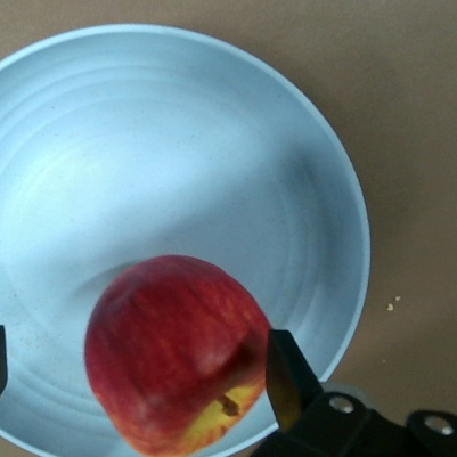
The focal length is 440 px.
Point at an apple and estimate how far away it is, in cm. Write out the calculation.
Location: (179, 353)
Opposite edges: (113, 282), (237, 423)
Size in pixels = √((237 − 113)² + (423 − 282)²) = 188 px
Actual size ≈ 6.5 cm
Distance from the camera = focal length × actual size ÷ size in pixels = 440 × 6.5 ÷ 188 = 15.2 cm
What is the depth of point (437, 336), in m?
0.22
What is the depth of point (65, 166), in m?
0.20
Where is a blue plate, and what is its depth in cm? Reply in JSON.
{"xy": [104, 137], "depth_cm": 19.5}
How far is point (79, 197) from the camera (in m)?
0.20
